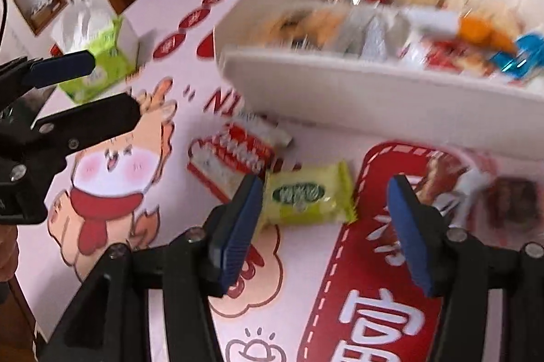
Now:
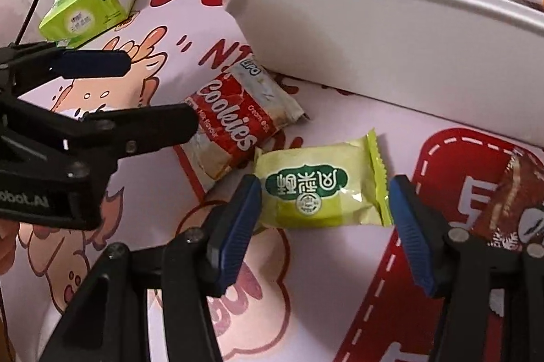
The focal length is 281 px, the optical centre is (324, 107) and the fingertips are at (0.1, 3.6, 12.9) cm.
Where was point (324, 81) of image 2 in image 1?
[299, 117]
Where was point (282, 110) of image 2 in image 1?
[276, 140]
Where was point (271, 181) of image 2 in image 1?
[275, 194]
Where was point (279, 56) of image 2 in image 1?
[264, 103]
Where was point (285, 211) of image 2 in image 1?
[284, 213]
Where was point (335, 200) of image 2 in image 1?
[317, 205]
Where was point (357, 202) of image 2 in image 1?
[333, 206]
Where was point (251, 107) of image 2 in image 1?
[255, 143]
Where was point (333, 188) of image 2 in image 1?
[316, 197]
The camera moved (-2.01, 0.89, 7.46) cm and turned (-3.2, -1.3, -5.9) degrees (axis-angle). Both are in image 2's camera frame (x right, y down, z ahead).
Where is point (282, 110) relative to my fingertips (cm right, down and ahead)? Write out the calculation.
In image 1: (276, 140)
Lens distortion: small
Without the rotation = (276, 140) rotated by (3.2, 1.3, 5.9) degrees = (280, 119)
Parallax in y = 119 − 110 = 9 px, too small to triangulate
Depth by eye ≈ 15.5 cm
Right of the camera = (x − centre x) × depth ÷ focal length = (282 − 324) × 15.5 ÷ 281 = -2.3 cm
Down from the camera = (y − centre y) × depth ÷ focal length = (110 − 107) × 15.5 ÷ 281 = 0.2 cm
From the fingertips = (right, down, depth) − fingertips = (-2.3, 0.2, 15.5) − (0.1, 3.6, 12.9) = (-2.4, -3.4, 2.6) cm
Between the fingers? no
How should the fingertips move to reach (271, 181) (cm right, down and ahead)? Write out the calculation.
In image 1: (275, 194)
Lens distortion: too large to triangulate
Depth by eye ≈ 12.7 cm
Right of the camera ≈ -2.5 cm
Down from the camera ≈ 3.5 cm
From the fingertips = (right, down, depth) − fingertips = (-2.5, 3.5, 12.7) − (0.1, 3.6, 12.9) = (-2.6, -0.1, -0.2) cm
Between the fingers? maybe
